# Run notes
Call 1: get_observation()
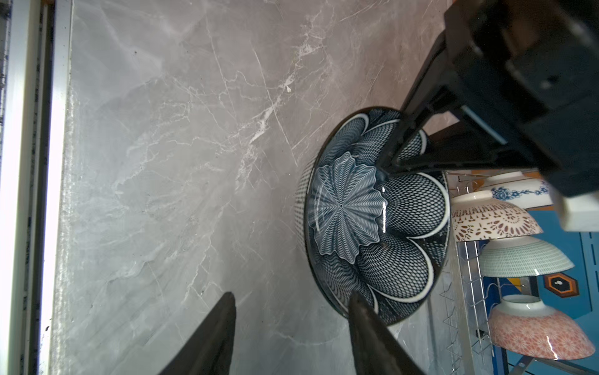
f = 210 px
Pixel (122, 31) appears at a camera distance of 0.183 metres.
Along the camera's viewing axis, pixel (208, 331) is 0.069 metres out.
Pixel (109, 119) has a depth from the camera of 0.172 metres.
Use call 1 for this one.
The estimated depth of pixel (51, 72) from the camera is 0.162 metres.
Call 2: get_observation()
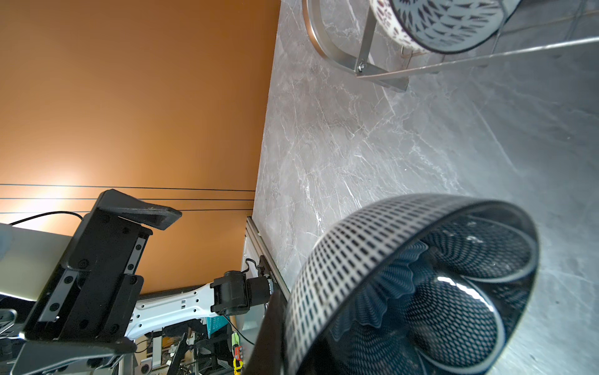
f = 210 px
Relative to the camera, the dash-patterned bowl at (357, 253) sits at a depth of 0.060 metres.
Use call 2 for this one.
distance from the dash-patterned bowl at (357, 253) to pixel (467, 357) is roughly 0.102 metres
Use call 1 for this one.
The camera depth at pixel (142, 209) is 0.178 metres.
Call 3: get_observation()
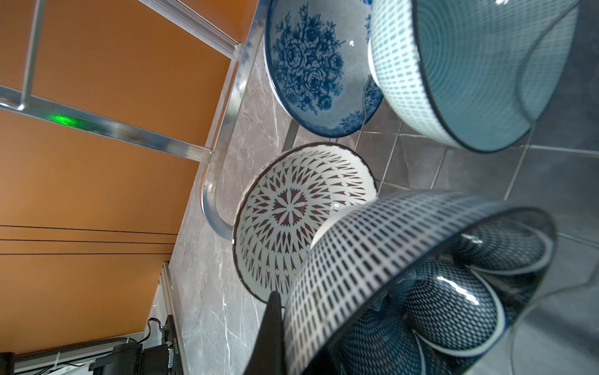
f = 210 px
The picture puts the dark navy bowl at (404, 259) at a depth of 0.051 metres.
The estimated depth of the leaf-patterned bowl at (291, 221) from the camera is 0.185 metres.
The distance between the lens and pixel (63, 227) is 0.573 metres.
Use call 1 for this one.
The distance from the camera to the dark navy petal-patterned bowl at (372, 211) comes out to 0.165 metres.
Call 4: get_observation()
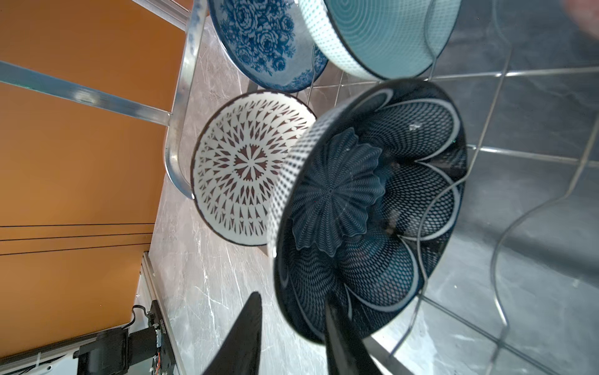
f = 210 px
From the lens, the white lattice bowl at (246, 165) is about 0.196 metres away.
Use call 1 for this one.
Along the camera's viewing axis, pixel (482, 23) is 0.085 metres out.
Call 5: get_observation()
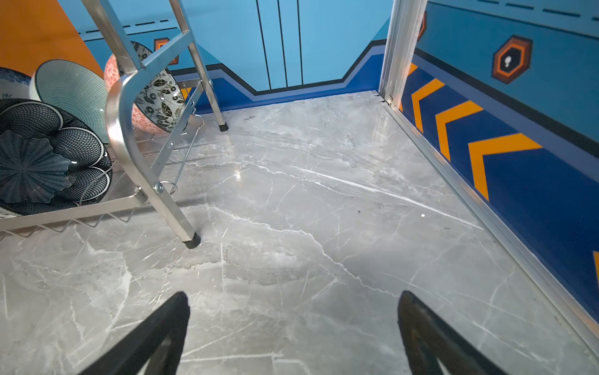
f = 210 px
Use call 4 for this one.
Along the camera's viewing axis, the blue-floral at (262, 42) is 0.209 metres out.
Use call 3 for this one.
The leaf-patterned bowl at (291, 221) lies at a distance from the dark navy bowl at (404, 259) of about 0.138 metres.
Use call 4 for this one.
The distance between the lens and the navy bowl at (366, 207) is 0.139 metres.
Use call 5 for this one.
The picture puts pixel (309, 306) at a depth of 0.186 metres.
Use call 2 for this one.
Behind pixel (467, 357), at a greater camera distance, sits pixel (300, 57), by 0.379 metres.
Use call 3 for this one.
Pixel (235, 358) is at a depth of 0.336 metres.
